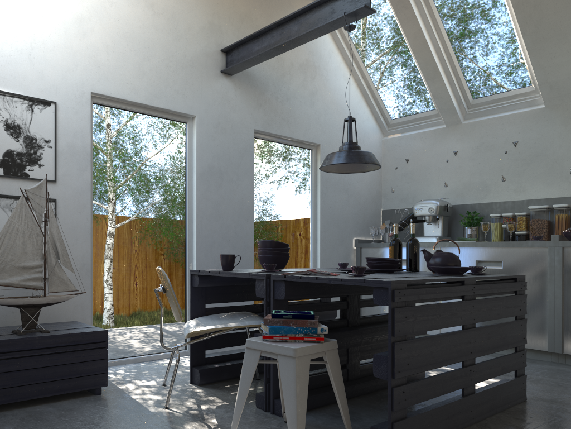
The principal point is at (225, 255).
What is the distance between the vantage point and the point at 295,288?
2.75 meters

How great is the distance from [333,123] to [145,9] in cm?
246

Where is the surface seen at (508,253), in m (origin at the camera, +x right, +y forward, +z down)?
(2.59, 4.46, -0.02)

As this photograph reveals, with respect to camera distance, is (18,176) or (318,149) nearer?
(18,176)

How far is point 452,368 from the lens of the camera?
3959 mm

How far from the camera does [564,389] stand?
336cm

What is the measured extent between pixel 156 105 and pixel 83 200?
3.45 feet

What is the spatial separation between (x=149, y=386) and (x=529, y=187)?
13.6 feet

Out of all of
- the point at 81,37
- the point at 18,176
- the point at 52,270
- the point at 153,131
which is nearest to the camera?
the point at 52,270

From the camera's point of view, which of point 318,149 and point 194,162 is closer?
point 194,162

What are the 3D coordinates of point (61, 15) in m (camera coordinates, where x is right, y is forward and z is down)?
(-1.18, 3.57, -1.76)

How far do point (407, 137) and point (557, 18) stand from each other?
1.92m

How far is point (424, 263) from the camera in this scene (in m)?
5.10

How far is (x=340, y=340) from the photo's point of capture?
2.98 m

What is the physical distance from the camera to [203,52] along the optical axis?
4.38 metres

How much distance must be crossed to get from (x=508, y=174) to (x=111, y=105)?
3950 millimetres

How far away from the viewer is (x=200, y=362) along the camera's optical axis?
344cm

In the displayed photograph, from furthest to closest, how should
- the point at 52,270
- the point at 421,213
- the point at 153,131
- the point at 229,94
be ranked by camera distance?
1. the point at 421,213
2. the point at 229,94
3. the point at 153,131
4. the point at 52,270

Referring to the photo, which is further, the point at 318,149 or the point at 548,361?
the point at 318,149

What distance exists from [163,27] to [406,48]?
2728 millimetres

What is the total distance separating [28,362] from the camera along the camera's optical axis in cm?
282

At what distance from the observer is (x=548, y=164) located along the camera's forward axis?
4680 mm

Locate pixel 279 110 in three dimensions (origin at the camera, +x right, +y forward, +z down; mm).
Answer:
(565, 4977, -1480)
